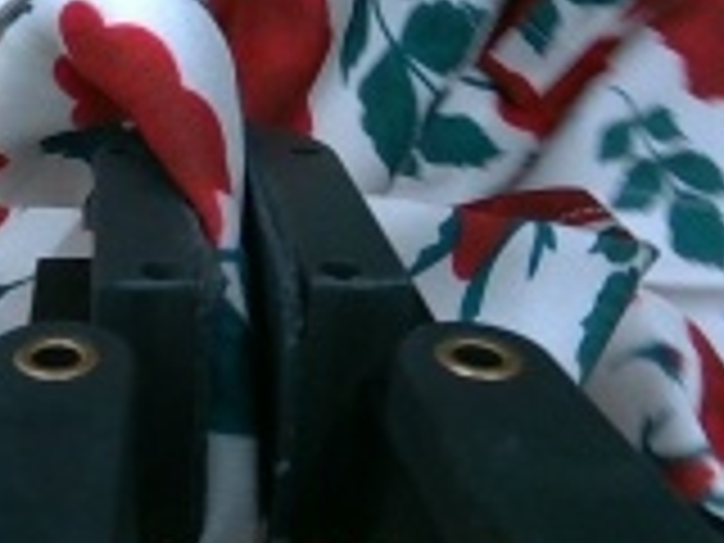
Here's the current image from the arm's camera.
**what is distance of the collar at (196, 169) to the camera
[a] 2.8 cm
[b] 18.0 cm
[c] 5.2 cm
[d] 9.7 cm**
[d] 9.7 cm

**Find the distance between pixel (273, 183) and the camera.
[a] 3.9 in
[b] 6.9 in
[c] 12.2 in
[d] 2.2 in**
[a] 3.9 in

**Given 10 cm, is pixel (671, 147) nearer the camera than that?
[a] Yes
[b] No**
[b] No

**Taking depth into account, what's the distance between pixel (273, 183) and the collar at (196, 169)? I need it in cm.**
0.8 cm.

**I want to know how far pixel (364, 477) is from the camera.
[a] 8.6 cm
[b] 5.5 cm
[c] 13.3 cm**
[a] 8.6 cm

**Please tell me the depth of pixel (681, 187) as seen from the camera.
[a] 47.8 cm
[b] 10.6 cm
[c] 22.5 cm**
[c] 22.5 cm

